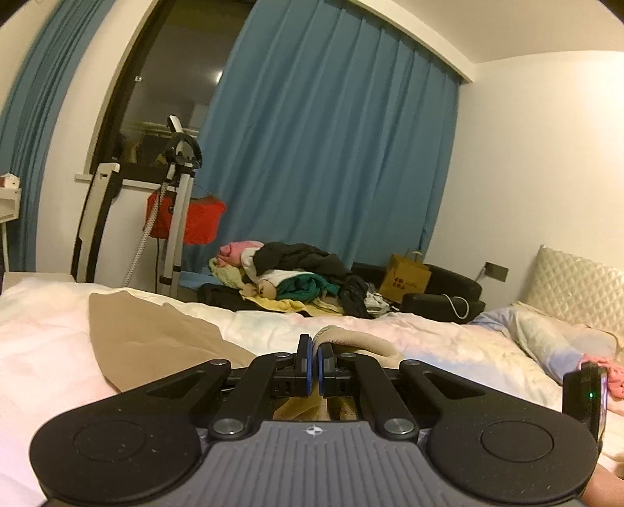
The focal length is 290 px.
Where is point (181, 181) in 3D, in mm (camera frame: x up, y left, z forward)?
(323, 470, 907)

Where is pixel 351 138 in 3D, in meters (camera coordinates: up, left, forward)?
(0.843, -0.217, 1.669)

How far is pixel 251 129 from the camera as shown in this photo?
1440 millimetres

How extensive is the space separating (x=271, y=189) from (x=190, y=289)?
0.712 metres

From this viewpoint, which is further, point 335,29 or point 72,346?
point 335,29

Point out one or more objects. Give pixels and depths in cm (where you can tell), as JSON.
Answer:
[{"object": "garment steamer stand", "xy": [178, 204], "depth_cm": 92.2}, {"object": "tan garment", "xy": [156, 343], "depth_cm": 33.5}, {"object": "brown paper bag", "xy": [405, 279], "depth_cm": 177.6}, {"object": "black sofa", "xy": [452, 291]}]

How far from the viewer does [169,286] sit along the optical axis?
3.219 feet

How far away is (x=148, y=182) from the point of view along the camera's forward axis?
1.340 metres

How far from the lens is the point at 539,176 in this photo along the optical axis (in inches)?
53.33

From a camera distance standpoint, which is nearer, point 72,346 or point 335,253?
point 72,346

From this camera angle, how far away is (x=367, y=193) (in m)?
1.780

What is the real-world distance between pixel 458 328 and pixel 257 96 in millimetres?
1481

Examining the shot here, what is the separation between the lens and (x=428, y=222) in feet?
6.884

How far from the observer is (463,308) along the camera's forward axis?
1441mm

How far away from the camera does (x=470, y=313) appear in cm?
146.5

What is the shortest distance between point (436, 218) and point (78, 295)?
2.257 meters

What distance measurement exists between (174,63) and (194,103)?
33.6cm

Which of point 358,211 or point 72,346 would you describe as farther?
point 358,211
